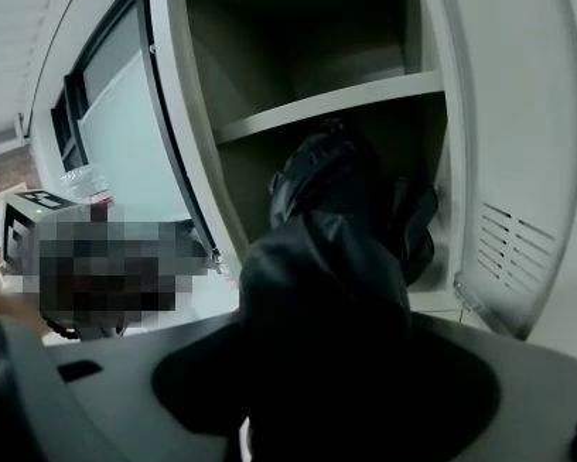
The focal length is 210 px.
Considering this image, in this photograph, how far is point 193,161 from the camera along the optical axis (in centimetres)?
22.8

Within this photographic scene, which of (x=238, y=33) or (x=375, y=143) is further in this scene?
(x=375, y=143)

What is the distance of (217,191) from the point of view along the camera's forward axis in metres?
0.24

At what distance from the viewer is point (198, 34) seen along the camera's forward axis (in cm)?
21.2

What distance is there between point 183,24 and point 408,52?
1.284ft

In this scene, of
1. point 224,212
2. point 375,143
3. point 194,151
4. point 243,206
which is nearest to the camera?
point 194,151

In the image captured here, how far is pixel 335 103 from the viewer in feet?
0.62

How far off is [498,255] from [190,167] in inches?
12.28

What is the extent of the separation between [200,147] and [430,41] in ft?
0.96

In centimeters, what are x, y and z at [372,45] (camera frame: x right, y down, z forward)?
(19.5, -45.3, 38.0)

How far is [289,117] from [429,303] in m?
0.26

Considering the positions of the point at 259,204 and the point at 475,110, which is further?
the point at 259,204

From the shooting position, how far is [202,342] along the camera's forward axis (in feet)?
0.25

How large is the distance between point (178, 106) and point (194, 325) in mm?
221

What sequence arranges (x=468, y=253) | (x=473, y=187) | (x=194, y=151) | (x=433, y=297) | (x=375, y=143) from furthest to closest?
(x=375, y=143) → (x=194, y=151) → (x=433, y=297) → (x=468, y=253) → (x=473, y=187)

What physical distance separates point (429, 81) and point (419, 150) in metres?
0.30

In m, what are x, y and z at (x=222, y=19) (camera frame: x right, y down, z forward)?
(-0.121, -0.334, 0.245)

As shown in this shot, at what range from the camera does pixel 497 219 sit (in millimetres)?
113

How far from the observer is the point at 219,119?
0.28 m

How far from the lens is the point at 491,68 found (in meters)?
0.07

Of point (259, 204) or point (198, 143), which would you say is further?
point (259, 204)

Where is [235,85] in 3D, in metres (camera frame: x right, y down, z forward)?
(-0.094, -0.235, 0.303)

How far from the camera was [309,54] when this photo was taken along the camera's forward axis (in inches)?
17.77
